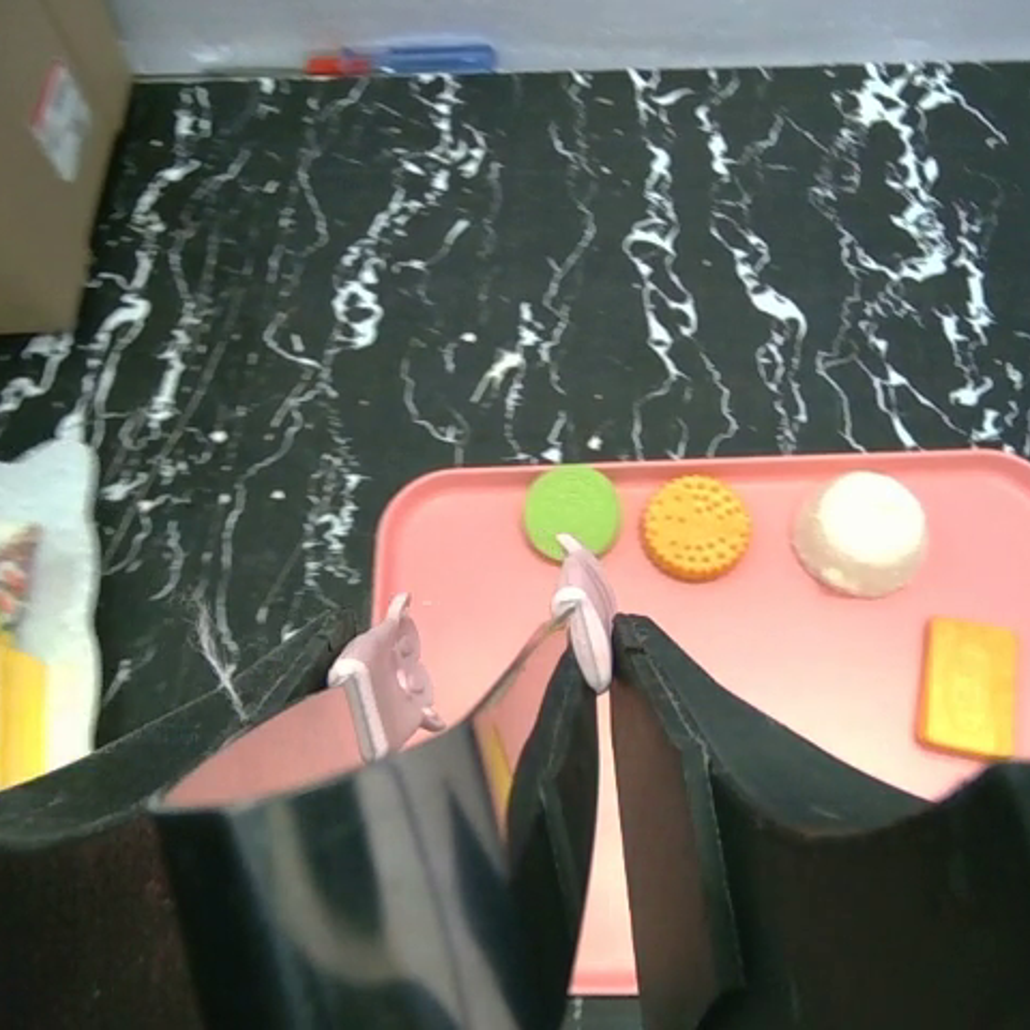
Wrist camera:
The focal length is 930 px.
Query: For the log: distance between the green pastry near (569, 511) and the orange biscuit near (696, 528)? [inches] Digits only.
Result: 2.2
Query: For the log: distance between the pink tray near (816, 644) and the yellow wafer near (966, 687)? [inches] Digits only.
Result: 2.4
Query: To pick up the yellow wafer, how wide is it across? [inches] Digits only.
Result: 1.5
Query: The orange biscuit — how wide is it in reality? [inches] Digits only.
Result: 1.9
